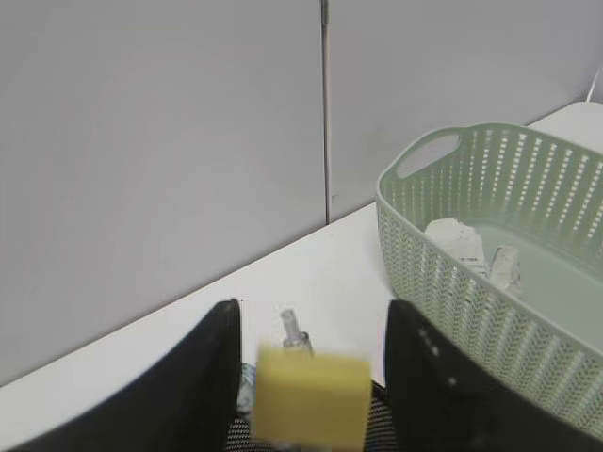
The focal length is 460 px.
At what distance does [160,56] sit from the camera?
248 mm

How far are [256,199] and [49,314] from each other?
0.15m

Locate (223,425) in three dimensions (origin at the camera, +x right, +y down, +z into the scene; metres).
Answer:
(-0.017, 0.047, 0.102)

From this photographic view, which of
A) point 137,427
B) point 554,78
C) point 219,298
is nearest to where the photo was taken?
point 137,427

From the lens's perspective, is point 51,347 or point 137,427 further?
point 51,347

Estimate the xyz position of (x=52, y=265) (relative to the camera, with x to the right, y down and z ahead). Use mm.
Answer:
(-147, 32, 275)

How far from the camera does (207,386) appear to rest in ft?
0.29

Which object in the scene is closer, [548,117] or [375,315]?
[375,315]

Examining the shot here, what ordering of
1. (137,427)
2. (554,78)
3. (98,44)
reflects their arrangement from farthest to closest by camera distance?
(554,78) → (98,44) → (137,427)

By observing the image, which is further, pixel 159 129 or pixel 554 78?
pixel 554 78

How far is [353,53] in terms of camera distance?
12.68 inches

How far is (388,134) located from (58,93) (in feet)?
0.82

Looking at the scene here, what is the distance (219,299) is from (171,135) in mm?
125

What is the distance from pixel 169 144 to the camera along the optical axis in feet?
0.91

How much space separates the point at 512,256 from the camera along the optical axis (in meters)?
0.32

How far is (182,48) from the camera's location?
25.2cm

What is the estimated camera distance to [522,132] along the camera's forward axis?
34.3 cm

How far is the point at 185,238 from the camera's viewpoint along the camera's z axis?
1.058 feet

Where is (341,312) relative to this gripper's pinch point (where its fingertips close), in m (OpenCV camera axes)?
(0.026, 0.037, 0.209)

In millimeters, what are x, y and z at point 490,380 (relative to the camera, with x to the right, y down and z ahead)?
(33, 30, 81)

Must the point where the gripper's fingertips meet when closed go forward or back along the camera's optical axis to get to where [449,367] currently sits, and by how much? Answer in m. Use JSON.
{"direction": "back", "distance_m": 0.035}

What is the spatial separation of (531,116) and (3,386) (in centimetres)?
53.7

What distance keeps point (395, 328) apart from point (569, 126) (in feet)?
1.62

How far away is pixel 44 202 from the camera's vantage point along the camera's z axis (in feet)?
0.83

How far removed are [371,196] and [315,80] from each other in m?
0.14

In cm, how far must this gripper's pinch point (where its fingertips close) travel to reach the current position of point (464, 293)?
15.5

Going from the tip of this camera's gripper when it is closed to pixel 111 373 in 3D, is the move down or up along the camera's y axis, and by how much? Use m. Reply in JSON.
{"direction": "down", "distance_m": 0.067}
